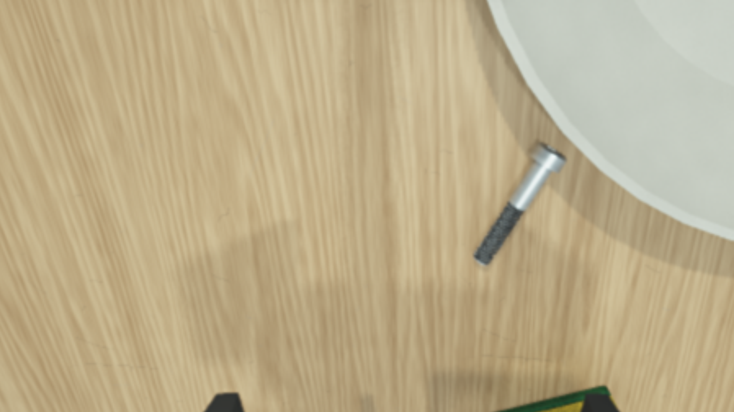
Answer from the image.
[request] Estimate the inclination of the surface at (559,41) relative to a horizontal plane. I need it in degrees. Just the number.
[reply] 40
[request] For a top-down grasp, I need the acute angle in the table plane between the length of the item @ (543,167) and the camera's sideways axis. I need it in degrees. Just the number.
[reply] 64
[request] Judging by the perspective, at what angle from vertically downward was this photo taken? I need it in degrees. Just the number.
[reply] 21
